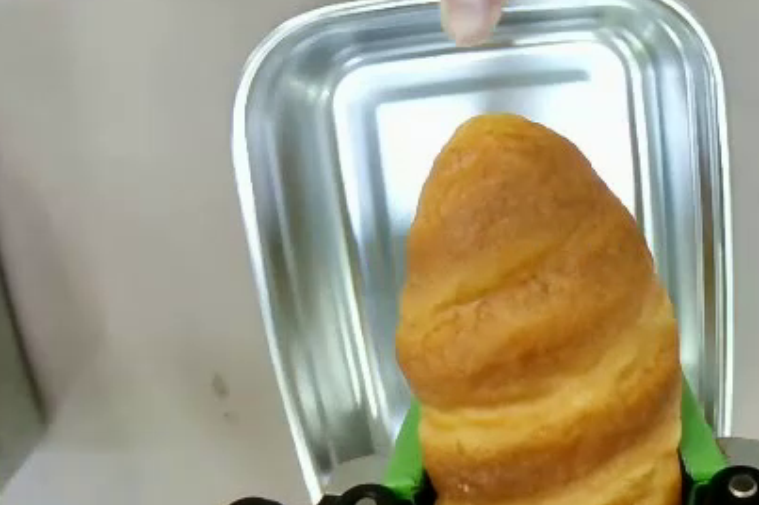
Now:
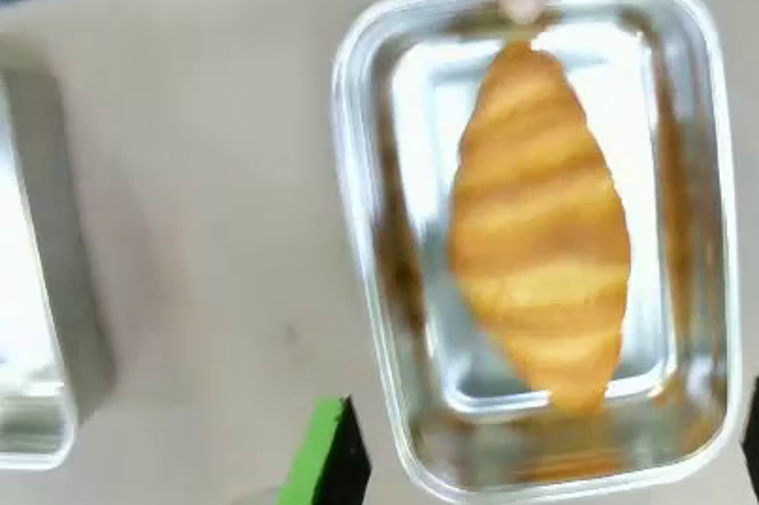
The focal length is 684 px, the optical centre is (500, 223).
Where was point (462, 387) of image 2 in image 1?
hidden
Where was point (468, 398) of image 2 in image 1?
hidden
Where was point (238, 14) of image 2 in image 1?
[146, 18]
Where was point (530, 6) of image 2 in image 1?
[475, 21]
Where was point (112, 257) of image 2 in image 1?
[32, 291]
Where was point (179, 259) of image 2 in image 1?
[99, 296]
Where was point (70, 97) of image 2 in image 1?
out of view
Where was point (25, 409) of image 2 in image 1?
out of view
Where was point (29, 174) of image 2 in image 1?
out of view
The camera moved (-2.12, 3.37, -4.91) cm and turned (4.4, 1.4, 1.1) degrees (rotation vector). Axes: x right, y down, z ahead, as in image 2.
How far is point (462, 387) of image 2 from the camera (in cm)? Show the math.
Same point in image 1: hidden, so can't triangulate
Estimated depth ≈ 28.9 cm
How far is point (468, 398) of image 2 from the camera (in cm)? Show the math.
Same point in image 1: hidden, so can't triangulate
Estimated depth ≈ 28.9 cm
